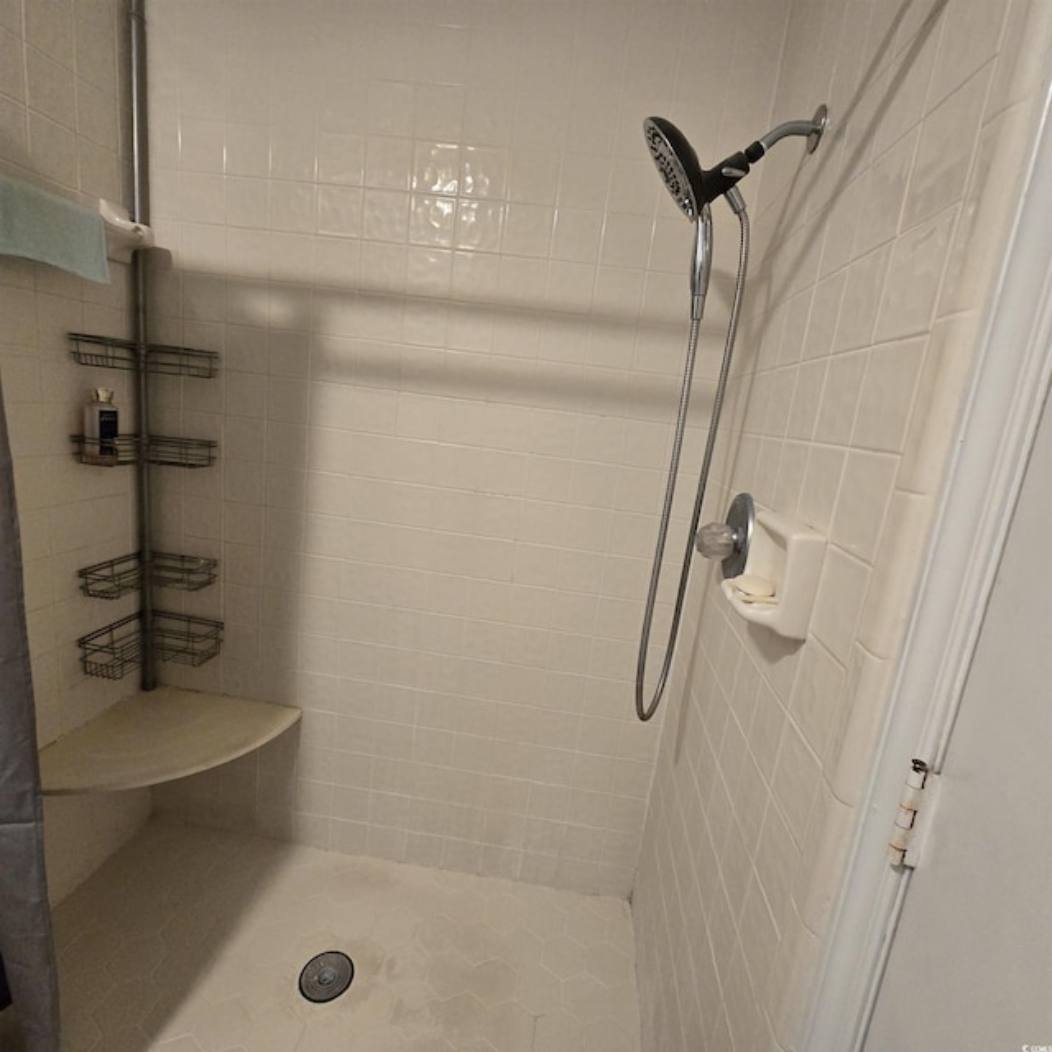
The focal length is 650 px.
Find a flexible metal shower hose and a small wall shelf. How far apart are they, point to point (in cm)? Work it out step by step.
Flexible metal shower hose: pixel (701, 489), depth ~ 98.7 cm
Small wall shelf: pixel (158, 740), depth ~ 126.8 cm
Gap in the image plane ~ 109.0 cm
Depth gap = 126.8 - 98.7 = 28.1 cm
Straight-line distance = sqrt(gap in the image plane**2 + depth gap**2) = sqrt(109.0**2 + 28.1**2) = 112.6 cm
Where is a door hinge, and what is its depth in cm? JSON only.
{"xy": [913, 816], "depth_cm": 56.3}
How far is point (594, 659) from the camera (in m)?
1.324
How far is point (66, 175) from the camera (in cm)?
109.2
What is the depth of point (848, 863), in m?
0.596
